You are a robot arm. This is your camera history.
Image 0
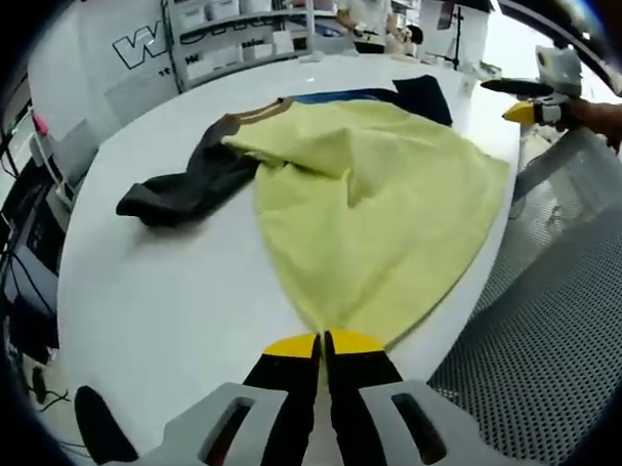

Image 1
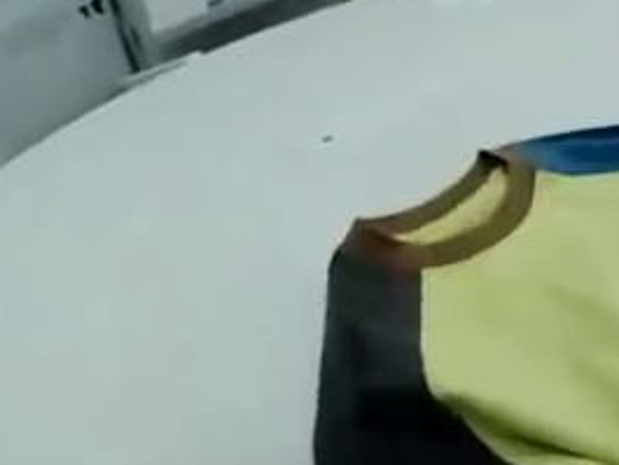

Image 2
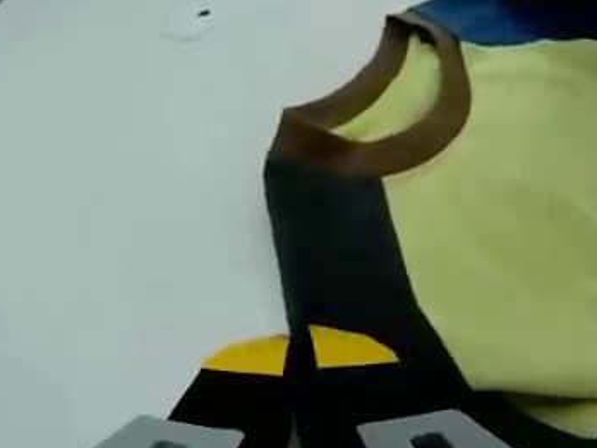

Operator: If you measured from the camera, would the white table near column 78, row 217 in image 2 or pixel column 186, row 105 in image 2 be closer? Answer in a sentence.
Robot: The white table near column 78, row 217 in image 2 is nearer.
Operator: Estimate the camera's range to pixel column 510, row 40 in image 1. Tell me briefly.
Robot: Maybe 59.1 cm.
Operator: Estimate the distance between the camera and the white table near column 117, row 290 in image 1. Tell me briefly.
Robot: 35.5 cm or so.
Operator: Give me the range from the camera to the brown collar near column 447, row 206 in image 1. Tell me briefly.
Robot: Around 31.0 cm.
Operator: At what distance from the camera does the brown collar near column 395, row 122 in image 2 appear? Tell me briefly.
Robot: Maybe 17.1 cm.
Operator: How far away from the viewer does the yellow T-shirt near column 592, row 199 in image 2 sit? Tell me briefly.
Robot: 13.6 cm from the camera.
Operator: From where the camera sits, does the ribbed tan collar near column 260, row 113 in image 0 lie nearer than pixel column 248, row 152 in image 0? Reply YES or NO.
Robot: NO.
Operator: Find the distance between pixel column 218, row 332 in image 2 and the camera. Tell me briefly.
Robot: Close to 13.8 cm.
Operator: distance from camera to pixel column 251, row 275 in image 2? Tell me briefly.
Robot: About 14.9 cm.
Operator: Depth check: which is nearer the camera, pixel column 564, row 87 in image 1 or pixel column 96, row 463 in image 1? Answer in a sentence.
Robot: Pixel column 96, row 463 in image 1 is the nearer one.
